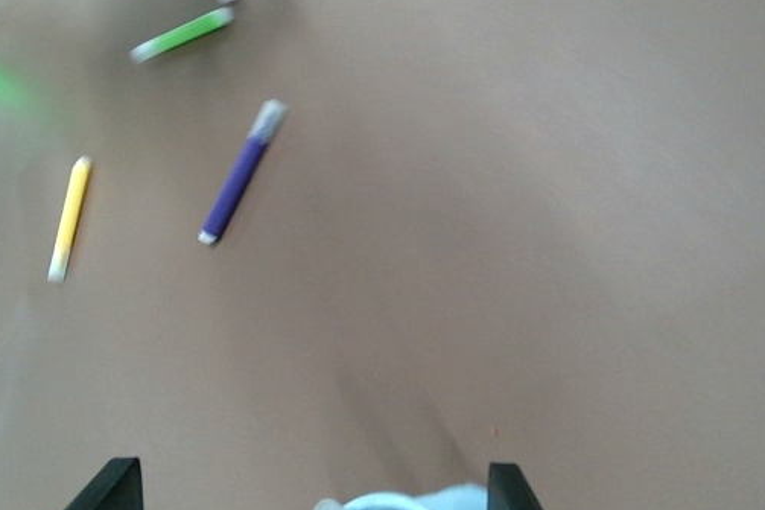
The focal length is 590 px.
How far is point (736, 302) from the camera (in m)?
0.289
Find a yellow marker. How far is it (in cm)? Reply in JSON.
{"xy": [84, 166], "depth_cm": 64.6}
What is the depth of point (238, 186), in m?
0.499
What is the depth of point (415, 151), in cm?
41.6
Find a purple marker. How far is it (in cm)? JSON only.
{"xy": [269, 121], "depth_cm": 49.8}
